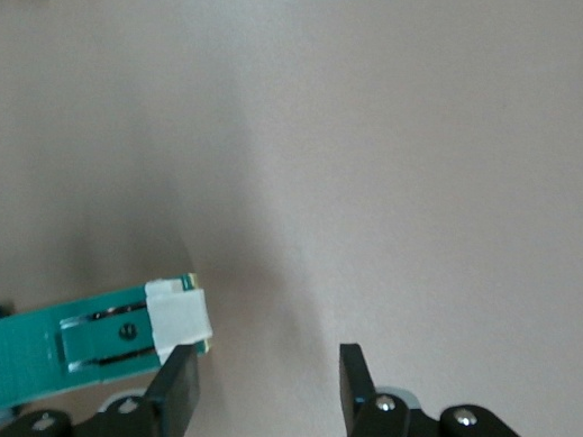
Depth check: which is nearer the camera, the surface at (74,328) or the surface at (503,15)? The surface at (74,328)
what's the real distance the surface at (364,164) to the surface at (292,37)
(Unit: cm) About 9.5cm
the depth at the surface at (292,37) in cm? About 28.1cm
